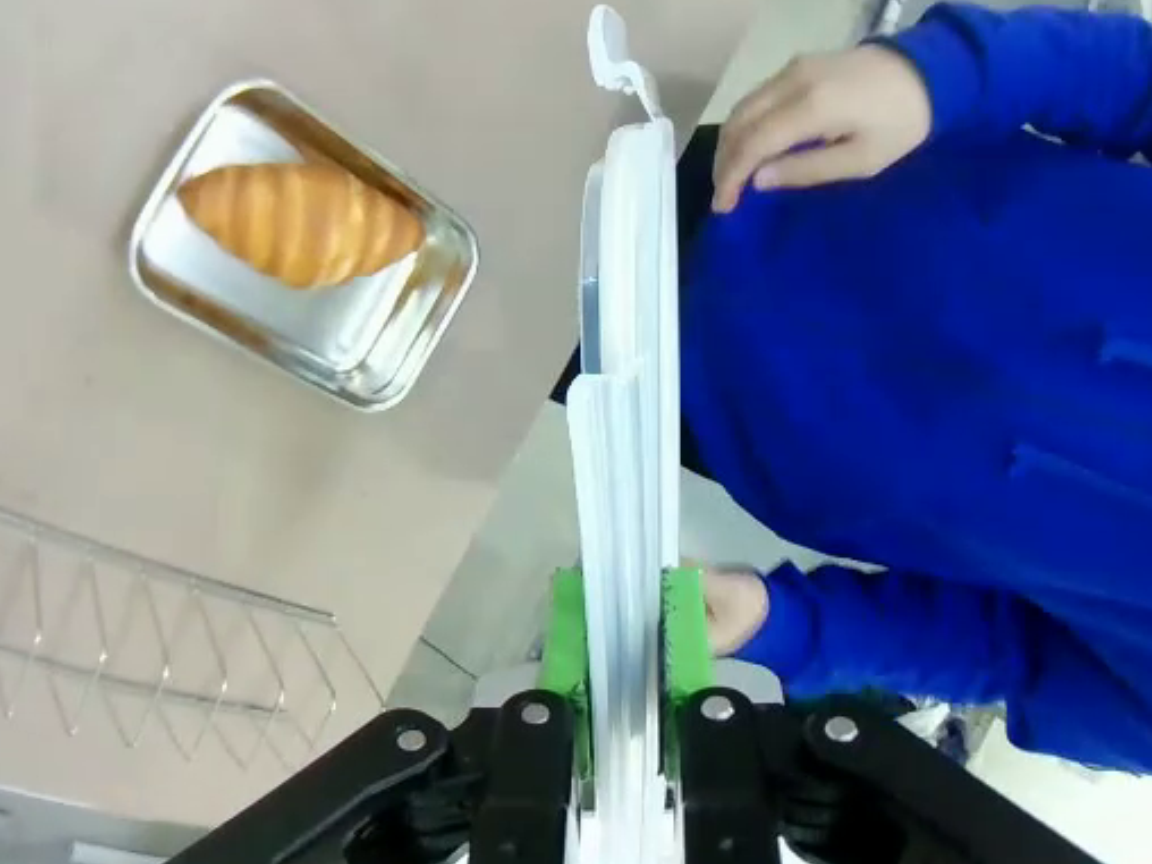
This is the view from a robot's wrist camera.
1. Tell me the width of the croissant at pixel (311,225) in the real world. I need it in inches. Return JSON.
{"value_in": 2.7}
